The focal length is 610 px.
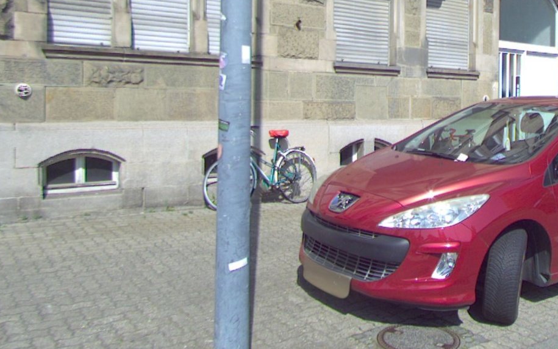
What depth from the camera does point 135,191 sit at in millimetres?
7491

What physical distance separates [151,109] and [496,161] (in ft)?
15.2

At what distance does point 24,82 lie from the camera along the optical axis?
6.83 metres

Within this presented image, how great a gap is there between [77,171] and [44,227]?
0.84m

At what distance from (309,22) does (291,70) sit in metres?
0.71

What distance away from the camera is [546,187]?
12.9ft

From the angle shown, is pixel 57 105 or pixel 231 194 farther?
pixel 231 194

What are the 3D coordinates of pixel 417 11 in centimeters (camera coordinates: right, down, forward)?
(222, -251, 939)

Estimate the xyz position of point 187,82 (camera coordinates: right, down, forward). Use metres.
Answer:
(-1.09, -1.09, 7.68)

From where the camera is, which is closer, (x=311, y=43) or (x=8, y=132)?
(x=8, y=132)

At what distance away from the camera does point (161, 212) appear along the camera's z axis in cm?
747

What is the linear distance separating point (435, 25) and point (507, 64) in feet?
6.47

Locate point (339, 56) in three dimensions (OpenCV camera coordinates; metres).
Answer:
(0.91, -1.69, 8.95)

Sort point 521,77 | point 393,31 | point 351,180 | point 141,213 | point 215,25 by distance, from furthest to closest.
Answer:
point 521,77
point 393,31
point 215,25
point 141,213
point 351,180

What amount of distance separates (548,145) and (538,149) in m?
0.07

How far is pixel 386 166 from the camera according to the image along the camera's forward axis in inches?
173

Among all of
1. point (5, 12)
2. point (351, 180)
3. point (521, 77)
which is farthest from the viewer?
point (521, 77)

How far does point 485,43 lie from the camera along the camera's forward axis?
10249 millimetres

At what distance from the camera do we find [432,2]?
384 inches

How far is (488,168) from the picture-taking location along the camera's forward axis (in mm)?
3926

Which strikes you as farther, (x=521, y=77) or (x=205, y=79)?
(x=521, y=77)

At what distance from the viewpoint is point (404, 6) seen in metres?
9.22

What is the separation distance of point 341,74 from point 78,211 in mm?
3868
